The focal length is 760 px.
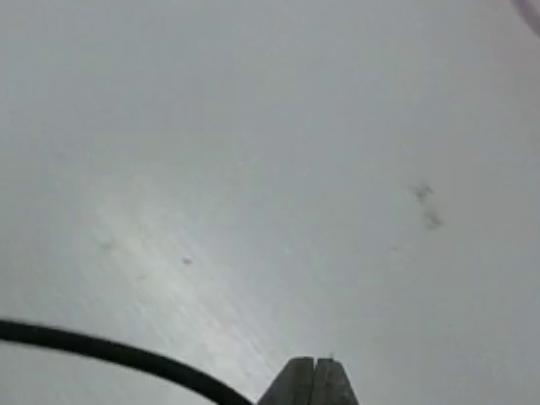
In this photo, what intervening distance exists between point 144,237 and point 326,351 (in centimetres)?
10.3

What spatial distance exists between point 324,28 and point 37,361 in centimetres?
21.6

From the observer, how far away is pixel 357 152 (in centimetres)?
37.1

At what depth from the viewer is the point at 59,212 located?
1.238 feet

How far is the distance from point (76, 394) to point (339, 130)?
0.570 feet

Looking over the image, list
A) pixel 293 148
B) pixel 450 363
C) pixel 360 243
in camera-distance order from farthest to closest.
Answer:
pixel 293 148 → pixel 360 243 → pixel 450 363

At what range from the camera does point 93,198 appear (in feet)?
1.24

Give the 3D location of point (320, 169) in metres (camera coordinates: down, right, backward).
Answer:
(-0.015, 0.025, -0.369)

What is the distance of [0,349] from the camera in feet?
1.15

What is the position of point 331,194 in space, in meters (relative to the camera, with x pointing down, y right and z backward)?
(-0.003, 0.030, -0.363)

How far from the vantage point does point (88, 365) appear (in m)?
0.34

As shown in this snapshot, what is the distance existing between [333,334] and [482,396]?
7.1cm

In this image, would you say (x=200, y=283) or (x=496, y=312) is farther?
(x=200, y=283)

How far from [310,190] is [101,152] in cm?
10.6

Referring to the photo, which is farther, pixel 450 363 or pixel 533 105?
pixel 533 105

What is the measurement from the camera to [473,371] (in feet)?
1.05

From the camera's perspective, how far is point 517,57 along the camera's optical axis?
382mm

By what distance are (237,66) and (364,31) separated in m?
0.07

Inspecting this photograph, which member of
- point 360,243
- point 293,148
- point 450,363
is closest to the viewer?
point 450,363

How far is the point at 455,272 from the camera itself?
33.9 centimetres

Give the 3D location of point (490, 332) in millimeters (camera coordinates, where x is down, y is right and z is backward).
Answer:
(57, 98, -326)

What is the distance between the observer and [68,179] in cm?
38.4

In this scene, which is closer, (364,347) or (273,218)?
(364,347)
